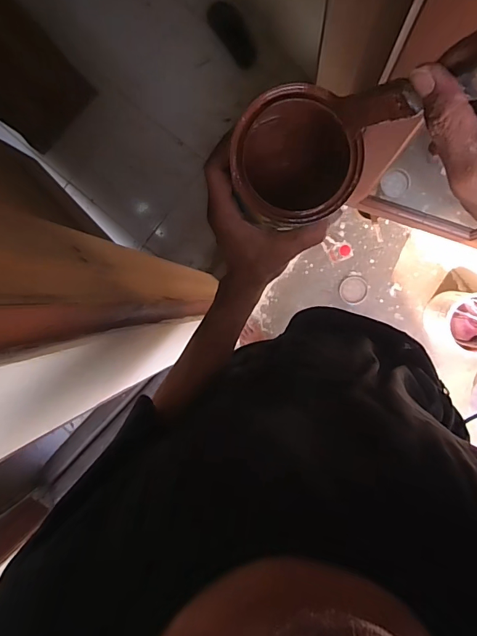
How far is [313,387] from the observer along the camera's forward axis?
0.398 metres

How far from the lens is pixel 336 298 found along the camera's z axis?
137.3 cm

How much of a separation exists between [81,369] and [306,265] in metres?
1.107

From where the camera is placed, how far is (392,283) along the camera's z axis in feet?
4.449

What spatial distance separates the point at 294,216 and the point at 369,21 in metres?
0.296

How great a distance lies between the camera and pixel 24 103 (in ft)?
4.715

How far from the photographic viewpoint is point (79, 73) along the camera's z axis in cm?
156.6

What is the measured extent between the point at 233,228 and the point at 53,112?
4.967 feet

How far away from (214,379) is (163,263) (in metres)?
0.170

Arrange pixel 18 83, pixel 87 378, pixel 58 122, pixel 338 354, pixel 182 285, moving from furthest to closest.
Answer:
pixel 58 122 → pixel 18 83 → pixel 182 285 → pixel 338 354 → pixel 87 378

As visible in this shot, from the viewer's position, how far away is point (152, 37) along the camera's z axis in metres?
1.578

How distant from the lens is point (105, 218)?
160.4 centimetres

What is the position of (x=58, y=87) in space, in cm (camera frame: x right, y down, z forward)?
(-66.4, -85.0, 151.2)

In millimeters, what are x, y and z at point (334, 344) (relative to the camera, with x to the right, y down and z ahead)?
(119, 33, 510)

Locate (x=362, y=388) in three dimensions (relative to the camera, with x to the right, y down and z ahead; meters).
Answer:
(0.115, 0.066, 0.381)

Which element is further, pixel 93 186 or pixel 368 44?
pixel 93 186

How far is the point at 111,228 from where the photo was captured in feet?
5.230

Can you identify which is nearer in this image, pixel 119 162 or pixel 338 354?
pixel 338 354

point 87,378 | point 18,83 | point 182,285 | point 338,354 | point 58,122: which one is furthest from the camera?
point 58,122

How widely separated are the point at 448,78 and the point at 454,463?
233 millimetres

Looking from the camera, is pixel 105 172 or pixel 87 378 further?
pixel 105 172

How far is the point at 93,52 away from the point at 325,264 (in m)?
1.254

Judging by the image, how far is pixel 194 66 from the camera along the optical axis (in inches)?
61.50
